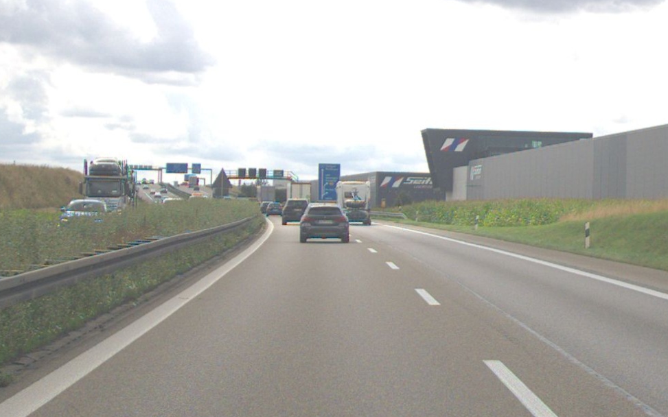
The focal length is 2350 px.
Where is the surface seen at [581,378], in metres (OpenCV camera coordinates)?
(2.09, 1.43, 19.83)

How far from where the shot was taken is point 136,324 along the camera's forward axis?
2831 cm

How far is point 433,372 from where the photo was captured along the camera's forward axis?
20.6 meters

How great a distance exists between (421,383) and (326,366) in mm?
2115

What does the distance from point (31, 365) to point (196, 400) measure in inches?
165

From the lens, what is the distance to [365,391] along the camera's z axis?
18.5 metres

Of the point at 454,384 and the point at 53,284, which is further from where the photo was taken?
the point at 53,284

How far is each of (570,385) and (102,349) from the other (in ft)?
20.1

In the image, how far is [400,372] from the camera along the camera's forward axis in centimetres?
2066

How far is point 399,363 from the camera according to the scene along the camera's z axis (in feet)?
71.2

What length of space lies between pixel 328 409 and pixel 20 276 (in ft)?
22.7

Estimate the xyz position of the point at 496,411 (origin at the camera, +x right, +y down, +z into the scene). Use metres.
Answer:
(1.16, 1.45, 16.84)

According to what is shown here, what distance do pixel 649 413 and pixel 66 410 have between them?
13.7 feet

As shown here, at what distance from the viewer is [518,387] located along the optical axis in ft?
62.0

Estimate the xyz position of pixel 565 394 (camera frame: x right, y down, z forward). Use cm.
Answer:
(181, 144, 1833)

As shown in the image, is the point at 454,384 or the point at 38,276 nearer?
the point at 454,384

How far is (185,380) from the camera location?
1944 centimetres

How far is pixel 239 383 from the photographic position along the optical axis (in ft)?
63.3

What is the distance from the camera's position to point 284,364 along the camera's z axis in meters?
21.5

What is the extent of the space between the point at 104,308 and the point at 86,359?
252 inches
